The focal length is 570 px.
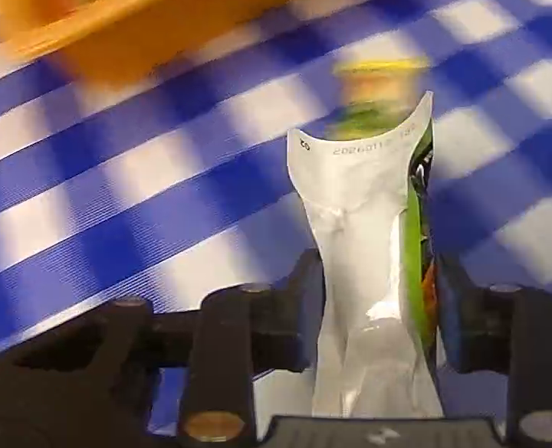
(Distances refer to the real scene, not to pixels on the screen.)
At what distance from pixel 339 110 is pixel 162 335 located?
0.503 ft

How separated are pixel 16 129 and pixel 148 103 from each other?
6.5cm

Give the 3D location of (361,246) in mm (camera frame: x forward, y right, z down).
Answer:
(148, 22, 6)

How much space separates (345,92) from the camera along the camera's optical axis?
232 mm

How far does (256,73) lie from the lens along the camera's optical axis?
244 millimetres

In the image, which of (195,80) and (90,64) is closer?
(90,64)

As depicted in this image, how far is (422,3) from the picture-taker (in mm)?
258

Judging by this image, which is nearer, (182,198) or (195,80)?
(182,198)

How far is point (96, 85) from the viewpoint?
0.791 ft

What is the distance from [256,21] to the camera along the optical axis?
261 millimetres

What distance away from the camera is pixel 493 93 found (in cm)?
22.5

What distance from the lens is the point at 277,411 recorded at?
0.169 m

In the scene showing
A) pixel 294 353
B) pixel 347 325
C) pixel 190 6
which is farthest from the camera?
pixel 190 6

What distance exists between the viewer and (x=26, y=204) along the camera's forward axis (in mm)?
220

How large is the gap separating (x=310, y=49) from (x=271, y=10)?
3.5 cm

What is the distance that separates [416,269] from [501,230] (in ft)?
0.218

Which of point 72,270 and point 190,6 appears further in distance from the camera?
point 190,6

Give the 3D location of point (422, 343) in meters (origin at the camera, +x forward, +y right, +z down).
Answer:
(0.134, 0.035, 0.030)

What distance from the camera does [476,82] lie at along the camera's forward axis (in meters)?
0.229

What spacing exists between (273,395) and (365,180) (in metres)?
0.072

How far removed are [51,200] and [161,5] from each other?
0.089 metres

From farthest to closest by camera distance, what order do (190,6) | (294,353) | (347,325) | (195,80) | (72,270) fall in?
(195,80), (190,6), (72,270), (347,325), (294,353)

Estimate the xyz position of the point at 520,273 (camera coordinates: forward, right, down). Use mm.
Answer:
(184, 83, 19)
